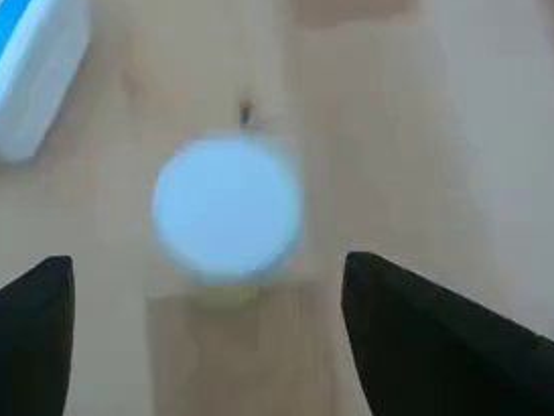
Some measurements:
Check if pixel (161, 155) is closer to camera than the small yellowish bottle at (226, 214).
no
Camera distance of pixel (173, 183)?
~4.6 in
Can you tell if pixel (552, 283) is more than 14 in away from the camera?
no
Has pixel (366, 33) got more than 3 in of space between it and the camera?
yes
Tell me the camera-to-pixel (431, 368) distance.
~3.4 in
